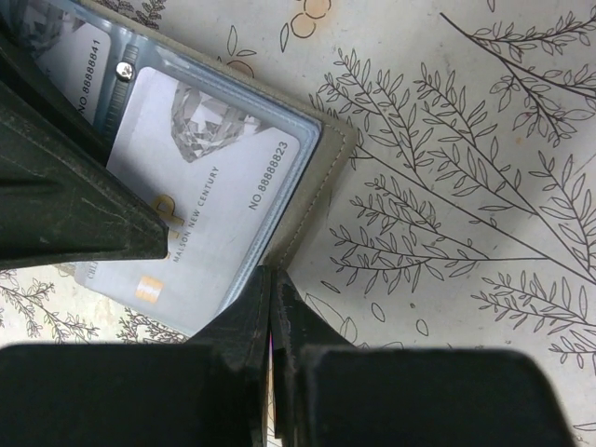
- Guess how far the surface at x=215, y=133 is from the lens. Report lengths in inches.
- about 5.0in
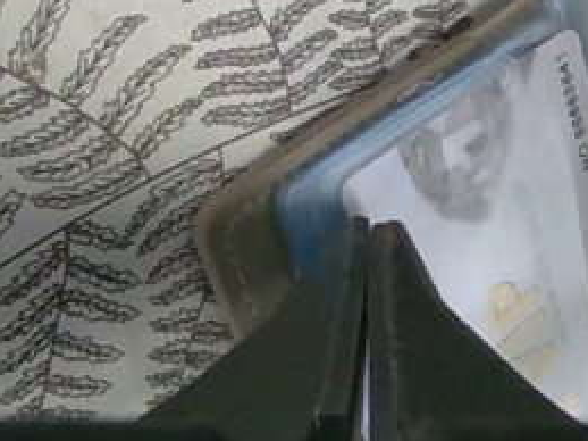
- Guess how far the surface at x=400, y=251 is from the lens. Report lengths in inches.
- about 5.0in
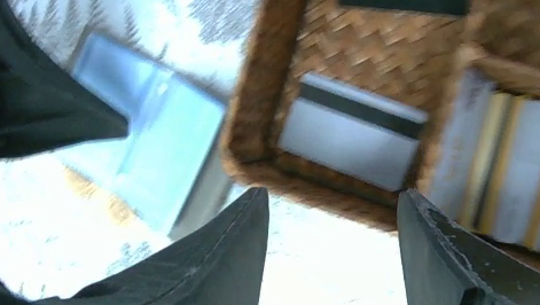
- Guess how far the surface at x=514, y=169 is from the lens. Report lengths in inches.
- about 11.0in
